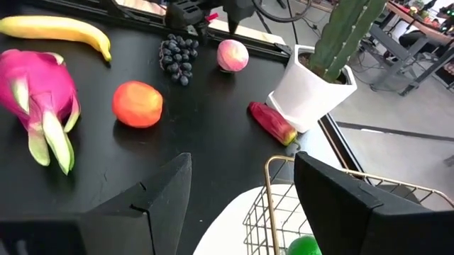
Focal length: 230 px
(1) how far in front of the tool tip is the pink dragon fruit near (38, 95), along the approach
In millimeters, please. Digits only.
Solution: 177
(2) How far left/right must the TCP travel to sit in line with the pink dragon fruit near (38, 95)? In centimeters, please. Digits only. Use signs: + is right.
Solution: -23.8
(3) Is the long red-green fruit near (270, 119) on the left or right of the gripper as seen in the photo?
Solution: right
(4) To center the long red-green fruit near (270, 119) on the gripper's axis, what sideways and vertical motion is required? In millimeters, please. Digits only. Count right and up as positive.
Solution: [79, -96]
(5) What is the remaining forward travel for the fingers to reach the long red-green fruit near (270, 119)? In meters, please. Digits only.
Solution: 0.345
